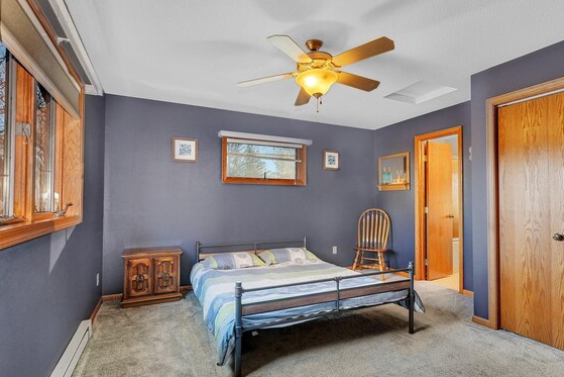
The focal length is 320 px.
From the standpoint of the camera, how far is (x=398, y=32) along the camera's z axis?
7.75ft

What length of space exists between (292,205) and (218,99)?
1831 millimetres

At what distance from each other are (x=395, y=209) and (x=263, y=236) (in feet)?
7.09

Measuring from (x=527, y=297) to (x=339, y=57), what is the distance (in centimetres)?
255

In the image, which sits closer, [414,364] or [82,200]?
[414,364]

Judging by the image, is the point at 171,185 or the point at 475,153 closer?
the point at 475,153

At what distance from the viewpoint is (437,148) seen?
16.1 ft

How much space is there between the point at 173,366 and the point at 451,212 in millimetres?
4560

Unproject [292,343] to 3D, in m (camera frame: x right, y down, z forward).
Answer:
(0.09, 1.27, 2.58)

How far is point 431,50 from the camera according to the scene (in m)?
2.62

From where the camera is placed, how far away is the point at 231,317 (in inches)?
87.5

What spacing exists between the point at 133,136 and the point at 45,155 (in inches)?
73.2

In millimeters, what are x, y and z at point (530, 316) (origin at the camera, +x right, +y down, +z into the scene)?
(2115, 1091, 2595)

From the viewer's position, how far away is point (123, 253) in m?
3.75

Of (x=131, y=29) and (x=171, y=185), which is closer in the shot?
(x=131, y=29)

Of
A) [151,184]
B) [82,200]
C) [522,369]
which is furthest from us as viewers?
[151,184]

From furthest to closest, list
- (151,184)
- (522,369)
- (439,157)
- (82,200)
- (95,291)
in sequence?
(439,157), (151,184), (95,291), (82,200), (522,369)

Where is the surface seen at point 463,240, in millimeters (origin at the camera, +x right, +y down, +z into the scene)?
(2325, 659, 3950)

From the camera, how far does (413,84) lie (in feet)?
11.5

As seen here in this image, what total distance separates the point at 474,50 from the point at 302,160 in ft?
8.75

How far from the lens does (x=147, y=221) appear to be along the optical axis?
3.95 metres

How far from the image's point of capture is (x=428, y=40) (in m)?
2.47

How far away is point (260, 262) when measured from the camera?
3.90 meters
